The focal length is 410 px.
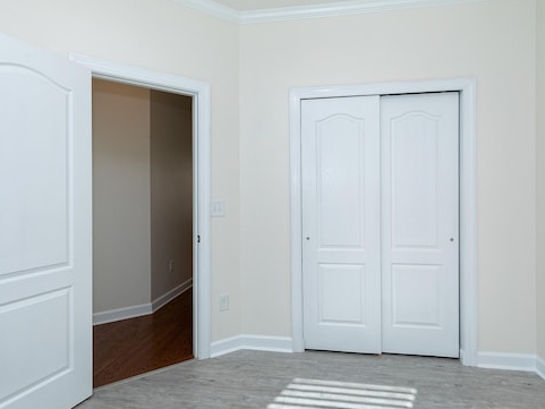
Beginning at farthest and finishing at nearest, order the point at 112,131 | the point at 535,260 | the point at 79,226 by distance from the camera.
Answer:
1. the point at 112,131
2. the point at 535,260
3. the point at 79,226

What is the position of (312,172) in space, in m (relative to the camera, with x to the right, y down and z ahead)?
(0.31, -0.25, 3.26)

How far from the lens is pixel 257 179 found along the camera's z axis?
3.31 meters

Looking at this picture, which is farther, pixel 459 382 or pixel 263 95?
pixel 263 95

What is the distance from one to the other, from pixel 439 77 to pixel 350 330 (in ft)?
6.68

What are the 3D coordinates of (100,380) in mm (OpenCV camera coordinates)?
(-1167, 1188, 2714)

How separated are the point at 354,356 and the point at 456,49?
7.97 ft

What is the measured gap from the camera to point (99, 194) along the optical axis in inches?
155

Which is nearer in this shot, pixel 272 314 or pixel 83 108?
pixel 83 108

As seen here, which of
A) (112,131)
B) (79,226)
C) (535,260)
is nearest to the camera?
(79,226)

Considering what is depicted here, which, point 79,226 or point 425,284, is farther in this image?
point 425,284

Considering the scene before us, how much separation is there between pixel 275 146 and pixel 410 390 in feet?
6.44

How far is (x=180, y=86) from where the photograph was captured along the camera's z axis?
116 inches

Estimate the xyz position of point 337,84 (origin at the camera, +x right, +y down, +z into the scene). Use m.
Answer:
(0.50, -0.94, 3.19)

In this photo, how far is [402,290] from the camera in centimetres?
321

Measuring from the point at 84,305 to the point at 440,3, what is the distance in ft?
10.5

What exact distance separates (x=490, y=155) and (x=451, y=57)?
77 centimetres

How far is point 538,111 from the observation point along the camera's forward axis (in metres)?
2.88

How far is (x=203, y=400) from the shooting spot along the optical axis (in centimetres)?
246

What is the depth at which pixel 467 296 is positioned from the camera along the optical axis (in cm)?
302

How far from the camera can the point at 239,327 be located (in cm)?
333

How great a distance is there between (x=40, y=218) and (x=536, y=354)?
3339mm

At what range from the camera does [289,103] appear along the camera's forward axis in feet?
10.6
